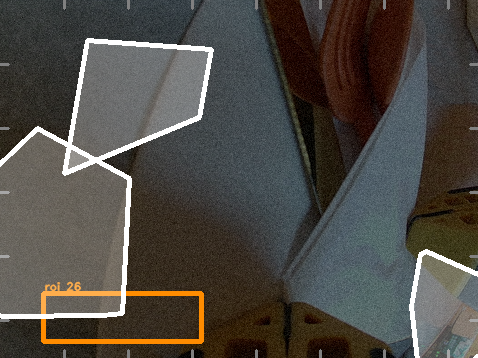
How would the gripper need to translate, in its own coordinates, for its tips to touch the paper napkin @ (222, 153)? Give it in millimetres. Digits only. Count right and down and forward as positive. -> [-7, -52, 2]
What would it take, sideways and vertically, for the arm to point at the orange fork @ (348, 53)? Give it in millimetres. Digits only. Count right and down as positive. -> [26, -72]
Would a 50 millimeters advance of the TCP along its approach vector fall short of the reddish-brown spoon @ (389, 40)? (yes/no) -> No
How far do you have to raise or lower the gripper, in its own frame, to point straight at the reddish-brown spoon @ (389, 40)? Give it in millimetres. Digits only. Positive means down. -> -77
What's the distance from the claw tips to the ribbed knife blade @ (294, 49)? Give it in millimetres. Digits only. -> 76
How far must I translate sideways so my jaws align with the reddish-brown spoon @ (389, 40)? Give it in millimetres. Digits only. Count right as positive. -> 38
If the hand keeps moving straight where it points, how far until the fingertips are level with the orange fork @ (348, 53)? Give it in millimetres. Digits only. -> 23
